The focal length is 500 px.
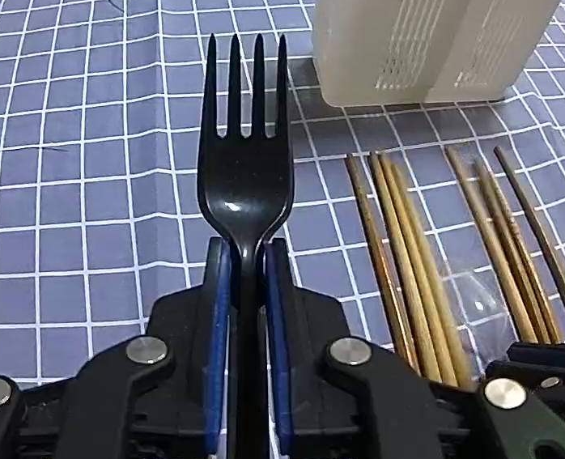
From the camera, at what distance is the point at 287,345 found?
8.8 cm

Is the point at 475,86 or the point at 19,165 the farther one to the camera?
the point at 475,86

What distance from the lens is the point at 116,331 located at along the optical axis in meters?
0.224

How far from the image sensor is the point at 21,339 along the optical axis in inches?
8.47

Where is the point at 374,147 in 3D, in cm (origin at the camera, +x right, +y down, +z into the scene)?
(5.4, -4.7, 28.6)

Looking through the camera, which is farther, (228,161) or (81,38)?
(81,38)

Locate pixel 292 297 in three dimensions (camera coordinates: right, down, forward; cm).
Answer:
(0.2, 1.4, 10.0)

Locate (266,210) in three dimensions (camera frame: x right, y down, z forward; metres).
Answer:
(-0.004, -0.005, 0.136)

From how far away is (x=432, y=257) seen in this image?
25.5 cm

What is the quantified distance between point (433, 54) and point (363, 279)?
5.13 inches

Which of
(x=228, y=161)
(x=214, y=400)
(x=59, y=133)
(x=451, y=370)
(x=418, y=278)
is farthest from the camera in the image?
(x=59, y=133)

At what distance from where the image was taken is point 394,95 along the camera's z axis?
291mm

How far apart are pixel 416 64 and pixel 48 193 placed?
22.0cm

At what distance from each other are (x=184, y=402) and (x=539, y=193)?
0.901 feet

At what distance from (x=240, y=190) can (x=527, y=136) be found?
0.242 meters

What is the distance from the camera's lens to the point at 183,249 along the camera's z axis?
0.810 ft

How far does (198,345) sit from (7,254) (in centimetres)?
19.6

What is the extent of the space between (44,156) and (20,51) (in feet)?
0.334

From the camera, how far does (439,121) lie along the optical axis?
0.982 feet

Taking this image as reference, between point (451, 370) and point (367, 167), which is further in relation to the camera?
point (367, 167)

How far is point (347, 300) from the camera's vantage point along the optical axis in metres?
0.243

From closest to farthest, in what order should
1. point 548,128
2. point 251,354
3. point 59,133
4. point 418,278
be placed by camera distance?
point 251,354, point 418,278, point 59,133, point 548,128

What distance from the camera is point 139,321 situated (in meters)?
0.227
